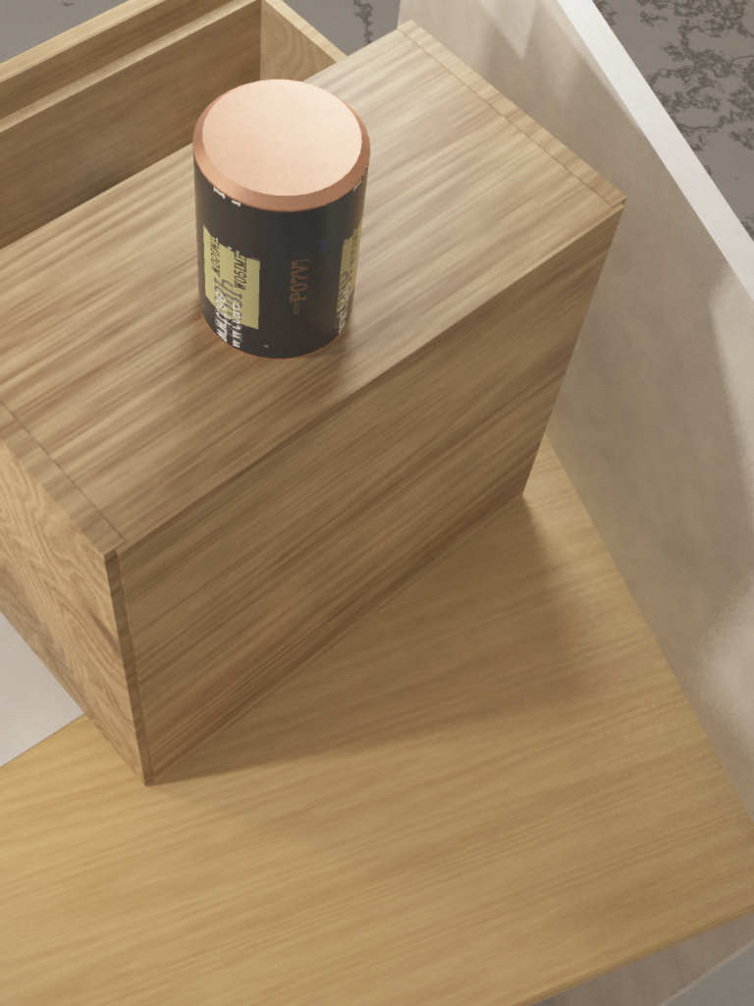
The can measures 7.1 cm across.
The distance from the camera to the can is 55.3 cm.
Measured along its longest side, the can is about 12.5 cm.
